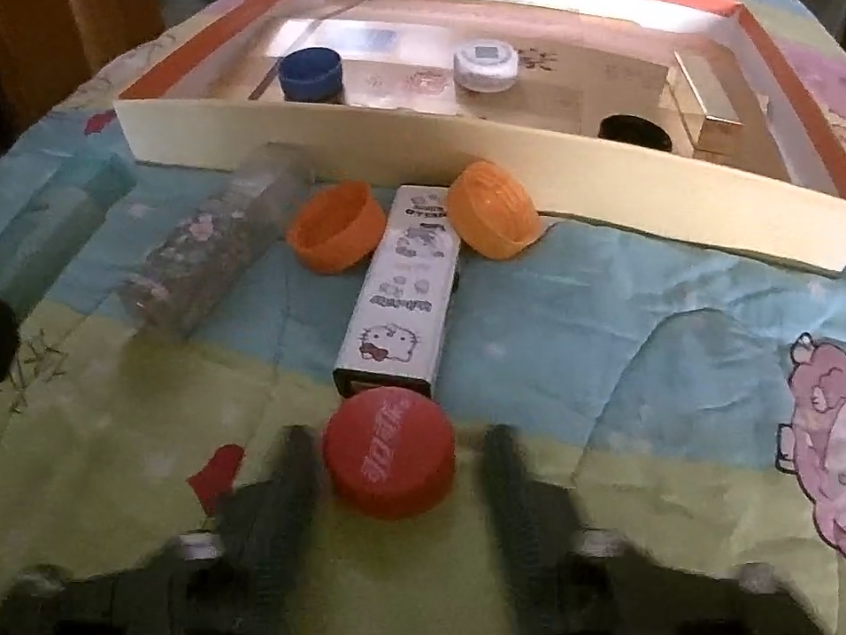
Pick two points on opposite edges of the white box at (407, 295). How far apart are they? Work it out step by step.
Real span ≈ 2.4 cm
Opposite edges: (362, 285), (448, 304)
Span in pixels = sqrt((448 - 362)^2 + (304 - 285)^2) = 88 px
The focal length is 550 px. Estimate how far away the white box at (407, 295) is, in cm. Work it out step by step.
Distance from the camera = focal length * real span / span in pixels = 550 * 2.4 / 88 = 15.0 cm
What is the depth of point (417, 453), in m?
0.115
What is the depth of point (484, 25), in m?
0.286
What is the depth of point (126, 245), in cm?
18.3
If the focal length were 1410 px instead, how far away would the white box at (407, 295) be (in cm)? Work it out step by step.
Distance from the camera = focal length * real span / span in pixels = 1410 * 2.4 / 88 = 38.5 cm
